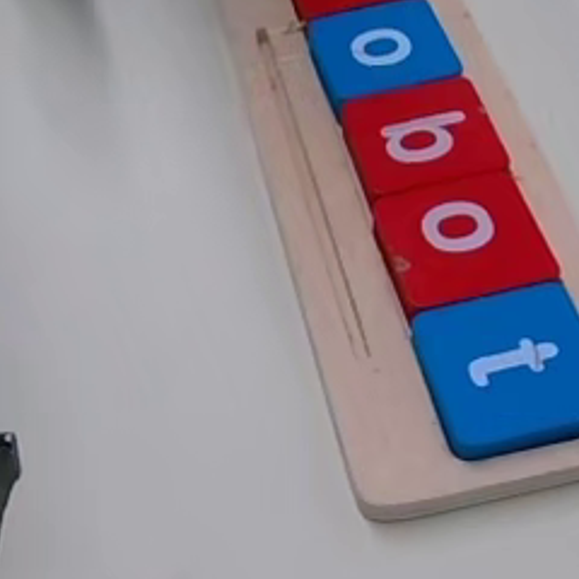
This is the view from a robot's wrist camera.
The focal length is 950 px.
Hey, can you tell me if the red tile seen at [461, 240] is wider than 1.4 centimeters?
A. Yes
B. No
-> A
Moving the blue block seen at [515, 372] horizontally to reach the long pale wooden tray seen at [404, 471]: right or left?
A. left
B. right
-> A
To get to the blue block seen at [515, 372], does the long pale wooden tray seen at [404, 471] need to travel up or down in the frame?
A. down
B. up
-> B
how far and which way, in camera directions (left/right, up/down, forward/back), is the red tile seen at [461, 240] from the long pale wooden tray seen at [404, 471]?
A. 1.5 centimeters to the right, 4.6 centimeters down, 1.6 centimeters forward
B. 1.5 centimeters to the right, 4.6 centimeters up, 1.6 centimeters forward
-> B
